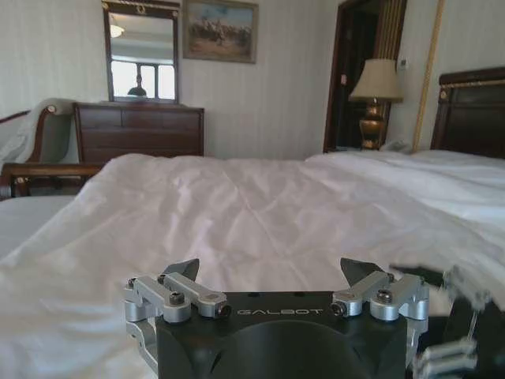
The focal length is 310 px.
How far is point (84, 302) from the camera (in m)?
0.400
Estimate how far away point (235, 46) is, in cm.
340.0
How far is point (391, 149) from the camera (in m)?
2.372
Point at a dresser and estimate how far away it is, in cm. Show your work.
Location: (113, 129)
Opposite edges: (76, 133), (203, 133)
Size in pixels = 203 − 76 = 127 px
Real size ≈ 113.5 cm
Depth = focal length × real size ÷ size in pixels = 310 × 113.5 ÷ 127 = 277.0 cm
